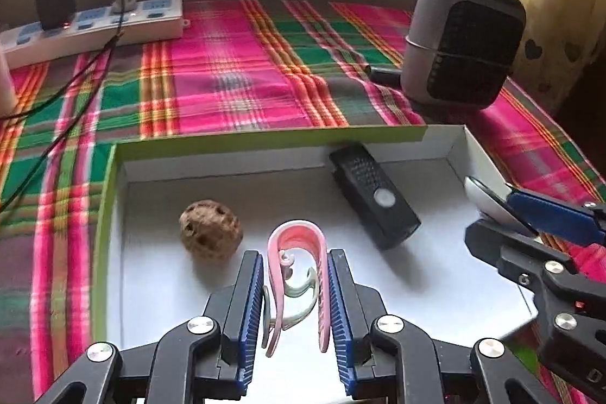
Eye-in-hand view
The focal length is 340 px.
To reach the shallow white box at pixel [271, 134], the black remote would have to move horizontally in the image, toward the left.
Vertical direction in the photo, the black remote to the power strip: up.
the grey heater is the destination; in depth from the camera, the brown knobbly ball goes farther
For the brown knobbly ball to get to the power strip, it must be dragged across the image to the left.
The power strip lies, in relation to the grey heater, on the left side of it in the image.
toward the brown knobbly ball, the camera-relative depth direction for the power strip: closer
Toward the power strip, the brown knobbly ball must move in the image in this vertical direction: up.
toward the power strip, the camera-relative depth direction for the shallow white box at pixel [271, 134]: farther
